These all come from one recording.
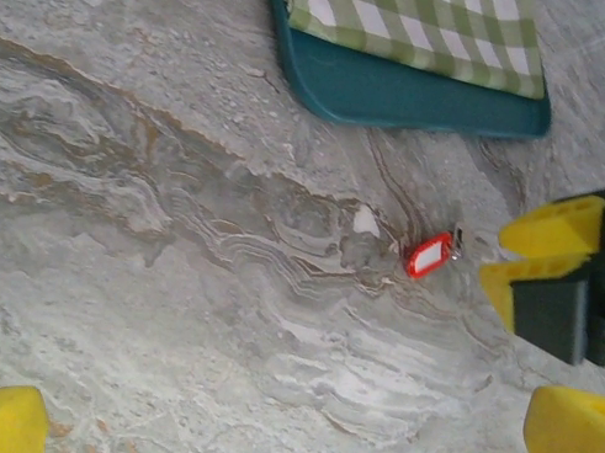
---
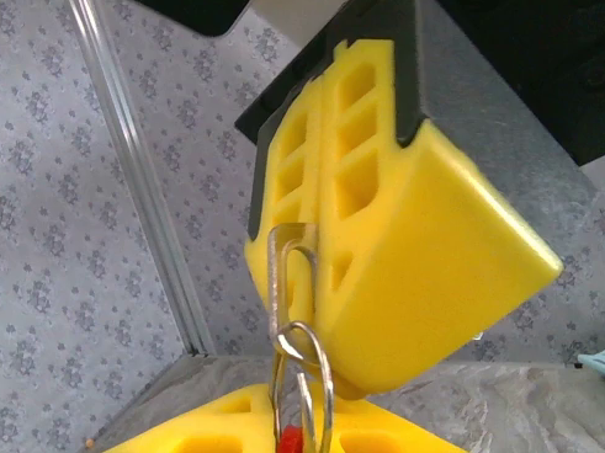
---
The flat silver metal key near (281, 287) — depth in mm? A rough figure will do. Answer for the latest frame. It's roughly 85 millimetres from the lens.
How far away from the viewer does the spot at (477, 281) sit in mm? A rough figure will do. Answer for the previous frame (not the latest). 349 millimetres from the camera.
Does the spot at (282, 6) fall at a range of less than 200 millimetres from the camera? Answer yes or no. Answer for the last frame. Yes.
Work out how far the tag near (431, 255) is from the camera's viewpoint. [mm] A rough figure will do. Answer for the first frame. That's 310 millimetres.
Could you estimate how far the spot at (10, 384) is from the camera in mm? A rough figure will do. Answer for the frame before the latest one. Around 156 millimetres.
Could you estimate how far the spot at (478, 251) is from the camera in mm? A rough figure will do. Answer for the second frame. It's roughly 75 millimetres from the lens.
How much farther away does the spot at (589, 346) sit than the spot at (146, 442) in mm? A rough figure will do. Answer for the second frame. by 616 millimetres
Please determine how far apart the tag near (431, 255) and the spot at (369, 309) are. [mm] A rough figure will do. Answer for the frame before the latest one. Around 64 millimetres, point to point.
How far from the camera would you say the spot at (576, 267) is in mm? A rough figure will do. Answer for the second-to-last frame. Close to 248 millimetres.
